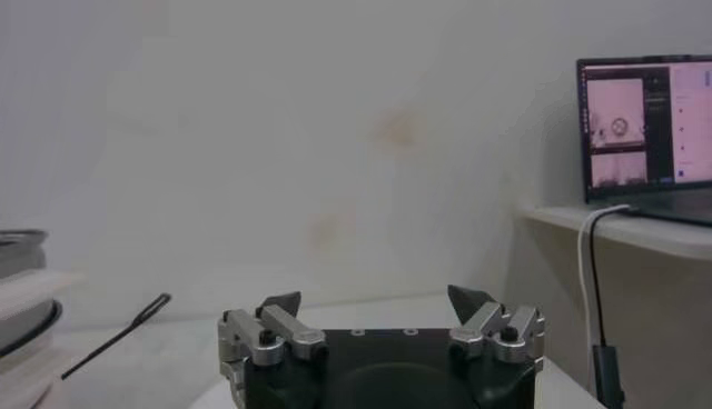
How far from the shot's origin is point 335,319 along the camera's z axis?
0.644m

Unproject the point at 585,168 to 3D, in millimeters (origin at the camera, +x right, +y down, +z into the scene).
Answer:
(399, -75, 639)

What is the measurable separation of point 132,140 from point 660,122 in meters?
0.949

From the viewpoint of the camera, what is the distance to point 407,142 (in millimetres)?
698

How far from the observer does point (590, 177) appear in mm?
640

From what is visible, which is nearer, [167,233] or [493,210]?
[167,233]

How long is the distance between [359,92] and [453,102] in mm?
181

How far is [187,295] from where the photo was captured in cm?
67.7

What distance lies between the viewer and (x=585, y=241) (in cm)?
53.1

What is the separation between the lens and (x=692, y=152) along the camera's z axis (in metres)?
0.674

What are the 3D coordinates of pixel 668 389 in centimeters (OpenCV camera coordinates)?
(66.7, 38.5, 78.4)

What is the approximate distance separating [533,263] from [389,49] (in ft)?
1.695

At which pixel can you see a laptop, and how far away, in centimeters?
(645, 128), 65.9 centimeters

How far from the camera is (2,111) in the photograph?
1.993 ft

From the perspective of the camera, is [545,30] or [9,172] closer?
[9,172]

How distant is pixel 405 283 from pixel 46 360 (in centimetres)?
56.2

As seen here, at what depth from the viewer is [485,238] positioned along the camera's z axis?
74.0cm
